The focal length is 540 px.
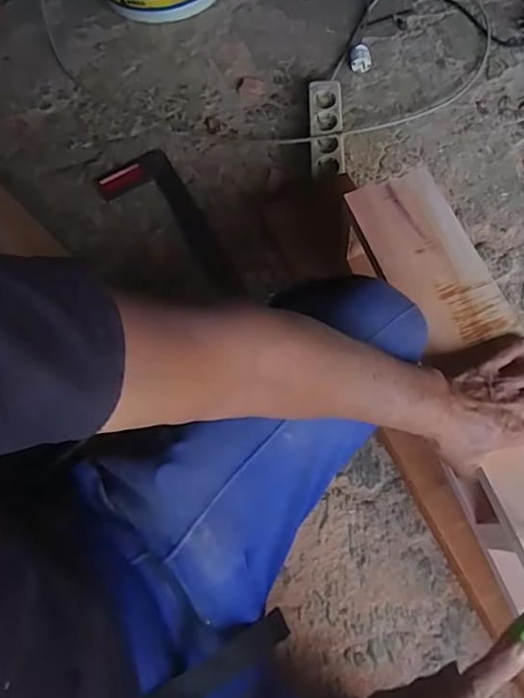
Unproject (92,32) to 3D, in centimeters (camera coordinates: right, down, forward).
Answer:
(-31.8, -60.9, 98.2)

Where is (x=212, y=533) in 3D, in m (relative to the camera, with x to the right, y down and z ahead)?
(-0.035, 0.140, 0.455)

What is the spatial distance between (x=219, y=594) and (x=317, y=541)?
0.938 feet

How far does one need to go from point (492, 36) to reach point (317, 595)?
98.0cm

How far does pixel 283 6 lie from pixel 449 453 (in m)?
0.921

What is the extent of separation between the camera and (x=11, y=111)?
3.292 ft

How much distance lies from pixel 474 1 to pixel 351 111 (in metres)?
0.370

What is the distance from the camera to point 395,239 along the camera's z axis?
591 millimetres

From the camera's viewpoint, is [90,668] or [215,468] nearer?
[90,668]

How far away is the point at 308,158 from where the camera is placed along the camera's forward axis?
854 mm

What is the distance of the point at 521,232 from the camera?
810 millimetres

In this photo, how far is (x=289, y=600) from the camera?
70.5 centimetres

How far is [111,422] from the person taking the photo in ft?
0.989

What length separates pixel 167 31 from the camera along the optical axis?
3.204 ft

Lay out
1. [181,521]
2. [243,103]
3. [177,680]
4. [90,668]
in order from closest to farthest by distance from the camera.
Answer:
1. [90,668]
2. [177,680]
3. [181,521]
4. [243,103]

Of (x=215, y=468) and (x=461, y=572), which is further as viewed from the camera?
(x=461, y=572)

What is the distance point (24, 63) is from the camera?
3.246 feet

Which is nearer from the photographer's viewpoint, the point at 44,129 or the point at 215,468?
the point at 215,468

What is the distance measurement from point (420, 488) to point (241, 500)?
301mm

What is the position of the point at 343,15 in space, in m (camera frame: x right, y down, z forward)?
(0.161, -0.649, 0.945)

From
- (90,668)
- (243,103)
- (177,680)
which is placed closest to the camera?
(90,668)

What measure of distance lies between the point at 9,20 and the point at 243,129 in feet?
1.747

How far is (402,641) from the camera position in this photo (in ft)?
2.238
